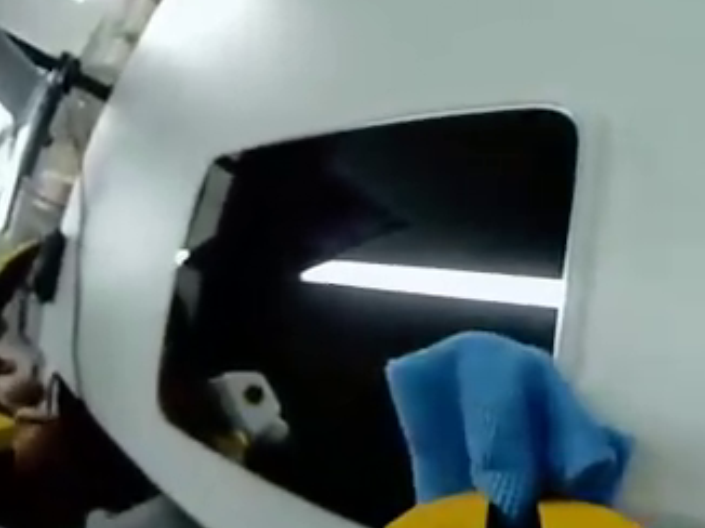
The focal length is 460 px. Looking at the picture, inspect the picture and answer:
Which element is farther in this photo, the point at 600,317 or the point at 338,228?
the point at 338,228

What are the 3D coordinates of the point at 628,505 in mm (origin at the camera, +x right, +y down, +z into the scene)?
(74, 70, 98)

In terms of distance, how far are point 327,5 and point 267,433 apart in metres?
0.256

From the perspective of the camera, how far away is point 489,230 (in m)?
0.145

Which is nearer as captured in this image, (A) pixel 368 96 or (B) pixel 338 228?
(B) pixel 338 228

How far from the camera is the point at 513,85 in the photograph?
0.161 meters

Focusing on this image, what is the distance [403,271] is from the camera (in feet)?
0.536

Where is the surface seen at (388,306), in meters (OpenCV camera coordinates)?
(0.013, 0.015, 0.164)

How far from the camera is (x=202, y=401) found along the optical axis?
8.94 inches

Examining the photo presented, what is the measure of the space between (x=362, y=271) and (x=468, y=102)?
0.261ft

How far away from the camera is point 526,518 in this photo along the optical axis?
0.281 ft

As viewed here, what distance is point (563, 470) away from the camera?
8.8 centimetres

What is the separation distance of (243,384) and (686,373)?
181 mm

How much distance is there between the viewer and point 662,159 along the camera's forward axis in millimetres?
118

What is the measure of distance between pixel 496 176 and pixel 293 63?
17.7 cm

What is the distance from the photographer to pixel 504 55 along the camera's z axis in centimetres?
16.9

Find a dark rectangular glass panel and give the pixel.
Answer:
(392,280)

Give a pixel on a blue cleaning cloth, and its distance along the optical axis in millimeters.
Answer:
(500, 420), 99 millimeters

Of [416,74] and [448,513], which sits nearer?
[448,513]
